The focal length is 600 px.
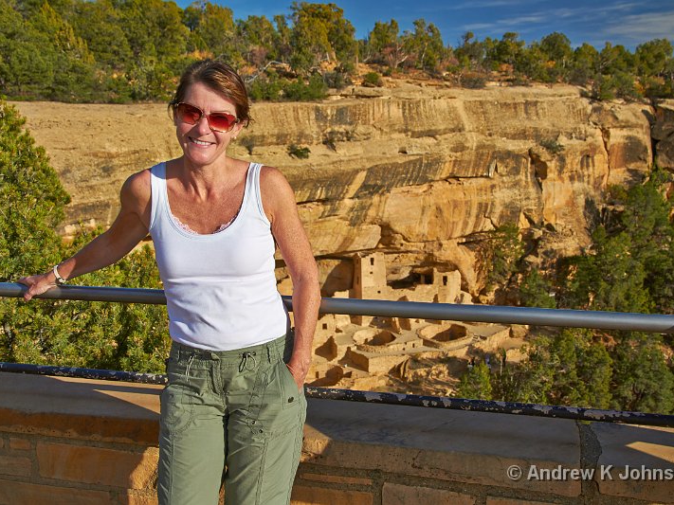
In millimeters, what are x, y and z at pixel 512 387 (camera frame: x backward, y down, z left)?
(-13600, 3061, -3989)

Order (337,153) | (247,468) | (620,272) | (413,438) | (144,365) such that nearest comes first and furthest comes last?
1. (247,468)
2. (413,438)
3. (144,365)
4. (337,153)
5. (620,272)

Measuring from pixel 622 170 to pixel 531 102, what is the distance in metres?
6.70

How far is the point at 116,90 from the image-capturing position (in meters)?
17.1

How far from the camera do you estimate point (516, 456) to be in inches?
73.1

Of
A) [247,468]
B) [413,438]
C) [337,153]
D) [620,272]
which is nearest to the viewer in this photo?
[247,468]

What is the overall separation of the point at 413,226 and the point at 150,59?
34.6 ft

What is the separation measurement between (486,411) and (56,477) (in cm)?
156

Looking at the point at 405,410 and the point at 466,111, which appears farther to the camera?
the point at 466,111

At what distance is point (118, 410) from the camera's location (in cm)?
214

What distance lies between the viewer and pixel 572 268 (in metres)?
21.9

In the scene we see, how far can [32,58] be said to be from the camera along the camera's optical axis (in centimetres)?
1621

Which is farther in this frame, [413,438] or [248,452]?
[413,438]

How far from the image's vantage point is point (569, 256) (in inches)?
873

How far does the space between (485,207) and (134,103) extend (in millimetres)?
11376

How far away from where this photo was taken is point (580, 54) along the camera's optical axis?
105 ft

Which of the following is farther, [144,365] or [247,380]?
[144,365]

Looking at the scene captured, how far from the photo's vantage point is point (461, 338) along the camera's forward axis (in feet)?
49.5

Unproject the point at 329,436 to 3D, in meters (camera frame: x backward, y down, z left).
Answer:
(-1.97, 0.60, 0.02)

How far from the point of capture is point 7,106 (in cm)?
999

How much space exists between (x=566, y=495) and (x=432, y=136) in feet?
53.8

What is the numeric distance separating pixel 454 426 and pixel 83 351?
6.91 m

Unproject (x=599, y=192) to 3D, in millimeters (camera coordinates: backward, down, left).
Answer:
(-22788, -2279, -10021)
